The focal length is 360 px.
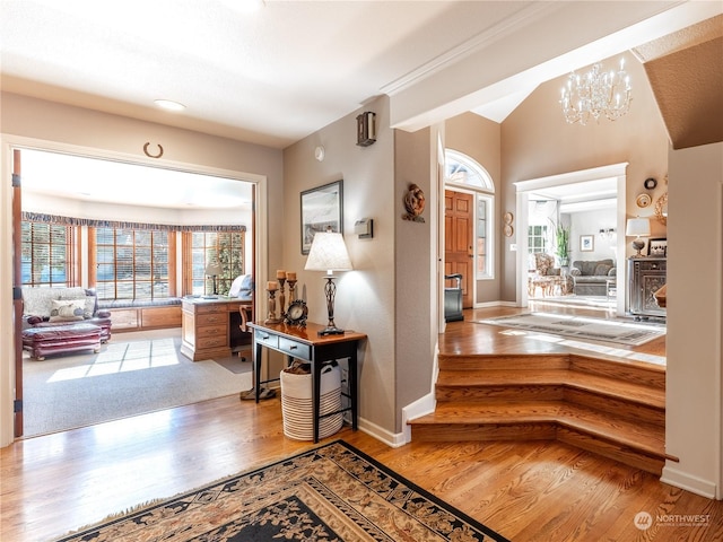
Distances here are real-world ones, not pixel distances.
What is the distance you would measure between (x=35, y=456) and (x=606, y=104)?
22.3 ft

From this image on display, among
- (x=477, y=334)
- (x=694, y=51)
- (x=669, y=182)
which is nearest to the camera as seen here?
(x=694, y=51)

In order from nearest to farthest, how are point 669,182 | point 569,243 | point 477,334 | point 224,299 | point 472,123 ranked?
point 669,182 → point 477,334 → point 224,299 → point 472,123 → point 569,243

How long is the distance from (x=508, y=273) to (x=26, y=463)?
6672mm

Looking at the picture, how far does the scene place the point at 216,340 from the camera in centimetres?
514

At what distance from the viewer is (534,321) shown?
5.04 meters

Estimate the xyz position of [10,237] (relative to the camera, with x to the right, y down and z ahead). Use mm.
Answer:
(-2572, -244, 2666)

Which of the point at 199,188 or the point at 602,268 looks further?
the point at 602,268

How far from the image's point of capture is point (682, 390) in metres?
2.08

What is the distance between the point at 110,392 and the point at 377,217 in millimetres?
3311

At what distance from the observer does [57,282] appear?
22.3ft

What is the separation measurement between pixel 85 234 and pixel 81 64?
6266mm

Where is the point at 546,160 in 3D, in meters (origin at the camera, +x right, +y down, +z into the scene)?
(3.12, -1.86, 6.15)

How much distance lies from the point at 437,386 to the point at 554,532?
4.23ft

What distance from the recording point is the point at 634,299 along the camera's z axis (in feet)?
16.6

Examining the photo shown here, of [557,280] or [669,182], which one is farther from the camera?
[557,280]

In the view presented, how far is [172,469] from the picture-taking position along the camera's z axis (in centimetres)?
231

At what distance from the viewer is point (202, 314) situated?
5.04 meters

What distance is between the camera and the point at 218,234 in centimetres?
835

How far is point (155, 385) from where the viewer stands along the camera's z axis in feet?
12.9

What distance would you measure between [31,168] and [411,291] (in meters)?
5.51

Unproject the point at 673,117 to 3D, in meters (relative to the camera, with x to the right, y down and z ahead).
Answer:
(1.66, -0.81, 1.93)

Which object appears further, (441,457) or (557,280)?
(557,280)
